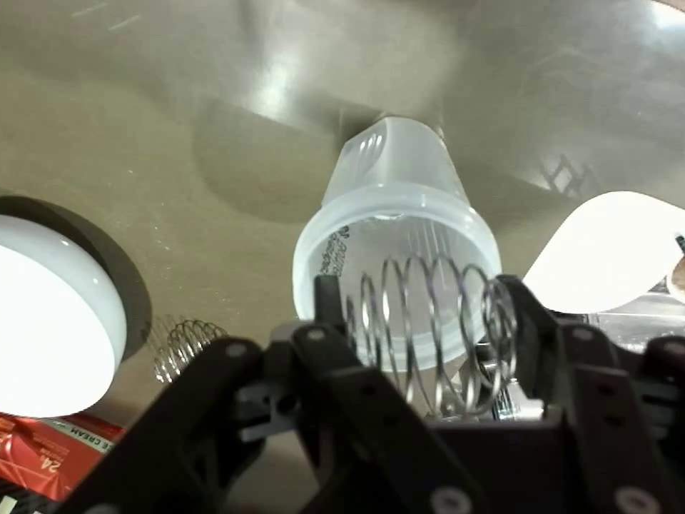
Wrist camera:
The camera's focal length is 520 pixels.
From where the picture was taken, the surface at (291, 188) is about 35.0 cm away.
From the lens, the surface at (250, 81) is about 31.1 cm away.
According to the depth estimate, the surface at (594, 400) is 9.6 cm from the camera.
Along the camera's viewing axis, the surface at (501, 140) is 32.2 cm out.
